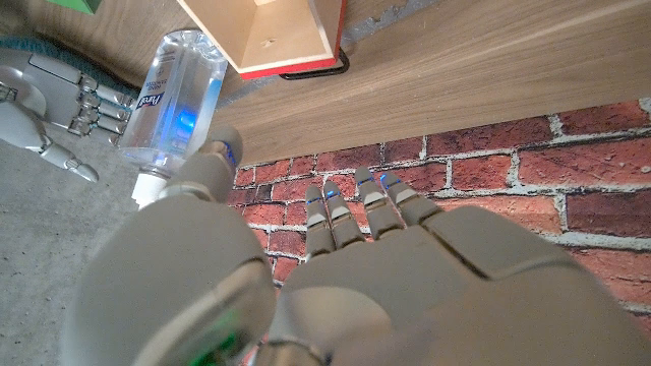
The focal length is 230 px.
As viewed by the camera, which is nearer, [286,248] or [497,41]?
[497,41]

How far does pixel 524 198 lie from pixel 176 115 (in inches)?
20.51

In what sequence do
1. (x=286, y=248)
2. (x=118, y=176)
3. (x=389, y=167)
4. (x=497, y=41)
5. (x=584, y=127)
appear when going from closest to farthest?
(x=497, y=41)
(x=584, y=127)
(x=389, y=167)
(x=286, y=248)
(x=118, y=176)

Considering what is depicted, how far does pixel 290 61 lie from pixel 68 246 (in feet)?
2.843

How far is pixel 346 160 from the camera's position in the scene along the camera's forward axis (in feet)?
1.925

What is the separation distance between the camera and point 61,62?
1.034 ft

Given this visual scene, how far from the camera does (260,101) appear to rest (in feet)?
1.465

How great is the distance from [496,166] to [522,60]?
6.28 inches

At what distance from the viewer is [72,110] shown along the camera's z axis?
0.324 metres

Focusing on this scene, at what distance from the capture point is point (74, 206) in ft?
2.206

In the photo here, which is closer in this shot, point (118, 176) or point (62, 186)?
point (62, 186)

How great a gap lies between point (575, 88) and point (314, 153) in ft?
1.628

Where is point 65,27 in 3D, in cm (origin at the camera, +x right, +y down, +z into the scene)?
(-38.8, -22.5, 34.5)

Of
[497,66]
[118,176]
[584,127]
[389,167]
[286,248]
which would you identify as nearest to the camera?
[497,66]

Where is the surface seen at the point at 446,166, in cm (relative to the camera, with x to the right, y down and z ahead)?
(24.4, -4.1, 44.0)

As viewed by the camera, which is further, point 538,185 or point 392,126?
point 392,126

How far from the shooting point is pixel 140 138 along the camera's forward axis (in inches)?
10.79

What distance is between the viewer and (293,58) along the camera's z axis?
22.8cm

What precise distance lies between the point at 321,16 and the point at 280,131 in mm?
387

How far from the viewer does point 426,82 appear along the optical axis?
0.349 m

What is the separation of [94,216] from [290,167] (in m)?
0.627

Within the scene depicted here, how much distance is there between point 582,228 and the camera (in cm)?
31.7

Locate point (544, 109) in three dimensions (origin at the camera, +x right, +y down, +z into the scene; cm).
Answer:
(36.3, -11.9, 36.7)
